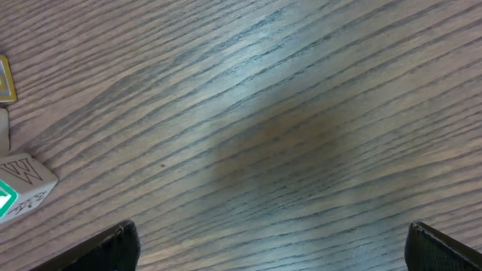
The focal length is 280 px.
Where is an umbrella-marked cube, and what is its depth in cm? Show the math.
Pixel: (27, 179)
Opposite edges: (29, 154), (29, 210)
Apparent span = 210 - 154 = 56 px
Real span: about 3.8 cm
Depth = focal length * real span / apparent span = 280 * 3.8 / 56 = 19.0 cm
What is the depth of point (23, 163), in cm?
18.5
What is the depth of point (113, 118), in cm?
18.7
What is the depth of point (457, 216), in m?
0.185
